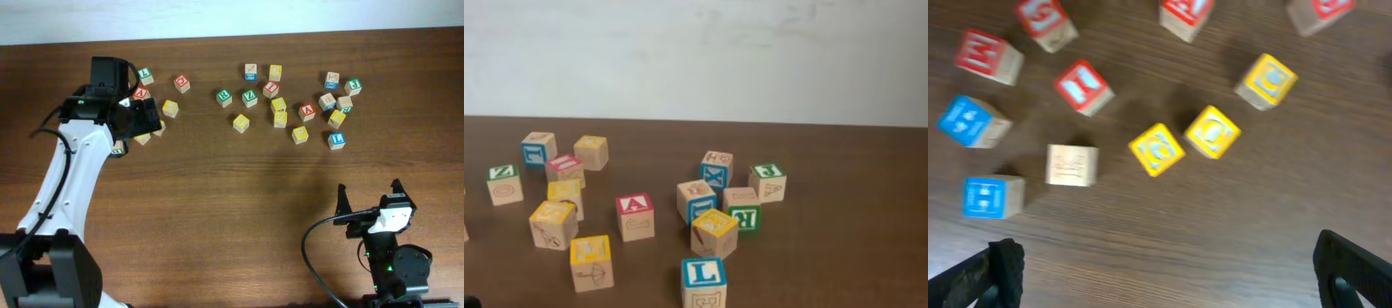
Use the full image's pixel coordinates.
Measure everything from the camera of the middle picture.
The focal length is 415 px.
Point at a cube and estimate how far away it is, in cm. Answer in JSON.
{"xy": [635, 213], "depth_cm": 37.0}
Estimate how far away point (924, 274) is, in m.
0.348
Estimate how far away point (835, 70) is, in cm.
58.7
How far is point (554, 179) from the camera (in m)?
0.445
